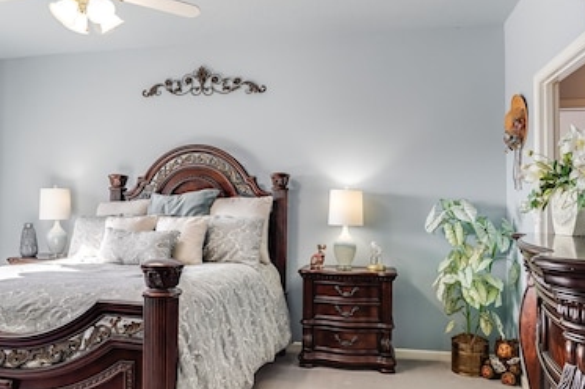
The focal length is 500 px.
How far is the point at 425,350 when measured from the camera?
4122mm

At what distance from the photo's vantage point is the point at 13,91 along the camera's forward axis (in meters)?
5.00

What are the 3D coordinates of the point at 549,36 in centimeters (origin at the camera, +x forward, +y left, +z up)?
(298, -147, 90)

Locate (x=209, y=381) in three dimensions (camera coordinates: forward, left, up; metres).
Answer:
(2.21, 0.37, -0.84)

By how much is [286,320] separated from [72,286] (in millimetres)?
1990

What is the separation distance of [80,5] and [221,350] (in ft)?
6.41

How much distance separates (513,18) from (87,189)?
12.9 feet

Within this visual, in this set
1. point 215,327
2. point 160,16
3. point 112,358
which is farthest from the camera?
point 160,16

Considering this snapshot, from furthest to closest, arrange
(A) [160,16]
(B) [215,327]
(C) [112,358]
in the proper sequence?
(A) [160,16] > (B) [215,327] > (C) [112,358]

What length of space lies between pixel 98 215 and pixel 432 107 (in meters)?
2.99

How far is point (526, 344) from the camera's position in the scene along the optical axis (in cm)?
178

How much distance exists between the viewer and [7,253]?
16.2ft

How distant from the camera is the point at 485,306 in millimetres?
3649

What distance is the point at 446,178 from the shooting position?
416 cm

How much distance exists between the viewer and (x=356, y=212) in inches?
156

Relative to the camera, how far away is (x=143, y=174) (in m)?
4.65

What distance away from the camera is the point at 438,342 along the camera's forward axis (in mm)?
4116

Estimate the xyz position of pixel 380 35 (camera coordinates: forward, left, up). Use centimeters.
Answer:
(431, -73, 133)

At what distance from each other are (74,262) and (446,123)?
3.07 m

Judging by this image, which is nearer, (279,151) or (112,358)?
(112,358)

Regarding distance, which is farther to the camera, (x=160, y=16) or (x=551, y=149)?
(x=160, y=16)

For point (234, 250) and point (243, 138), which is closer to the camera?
point (234, 250)

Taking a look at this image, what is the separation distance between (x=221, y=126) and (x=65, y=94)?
167 centimetres
